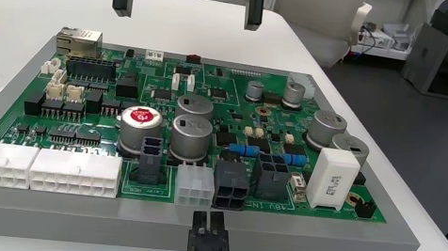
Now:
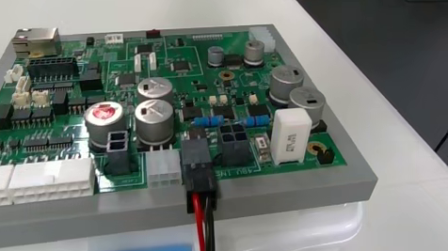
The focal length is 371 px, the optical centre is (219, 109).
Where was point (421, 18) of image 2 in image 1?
[431, 111]
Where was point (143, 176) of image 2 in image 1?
[170, 190]
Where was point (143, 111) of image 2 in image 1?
[182, 123]
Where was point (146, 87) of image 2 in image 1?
[186, 102]
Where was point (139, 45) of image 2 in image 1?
[178, 67]
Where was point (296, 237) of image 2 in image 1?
out of view
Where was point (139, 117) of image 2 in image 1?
[177, 128]
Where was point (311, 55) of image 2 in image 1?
hidden
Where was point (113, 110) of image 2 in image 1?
[151, 116]
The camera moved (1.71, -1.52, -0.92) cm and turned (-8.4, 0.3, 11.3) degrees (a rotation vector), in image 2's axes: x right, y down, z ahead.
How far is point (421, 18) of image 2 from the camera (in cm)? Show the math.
Same point in image 1: (431, 111)
Lens distortion: small
Without the rotation = (431, 111) rotated by (8.4, -0.3, -11.3) degrees = (423, 14)
Parallax in y = 14 - 18 = -4 px, too small to triangulate
Depth ≈ 294.5 cm
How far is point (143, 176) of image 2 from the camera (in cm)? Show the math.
Same point in image 1: (170, 190)
Lens distortion: small
Without the rotation = (170, 190) rotated by (8.4, -0.3, -11.3) degrees = (180, 143)
Parallax in x = 180 - 143 = 37 px
Pixels from centre = 180 - 219 = -39 px
Depth = (focal length × move right - pixels from centre × move ahead) / parallax = (371 × 1.71 - (-39) × (-0.92)) / 37 = (634.41 - 35.88) / 37 = 598.53 / 37 = 16.2 cm
